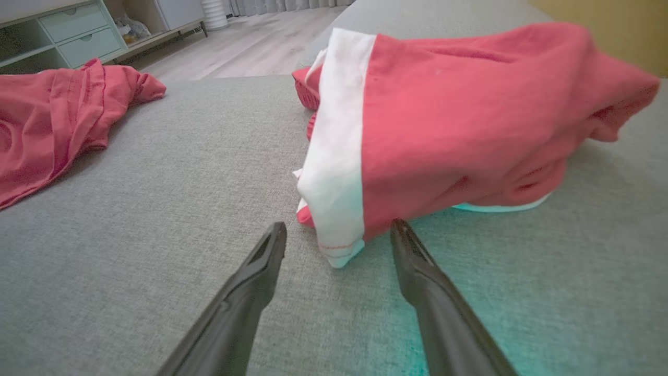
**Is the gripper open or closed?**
Open

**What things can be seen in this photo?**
Two pieces of red fabric on a grey upholstered surface, two dark gripper fingers, and cabinets on a wood-look floor in the background.

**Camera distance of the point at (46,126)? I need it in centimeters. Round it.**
About 21 cm from the camera.

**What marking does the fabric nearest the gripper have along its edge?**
It has a wide white band along its edge.

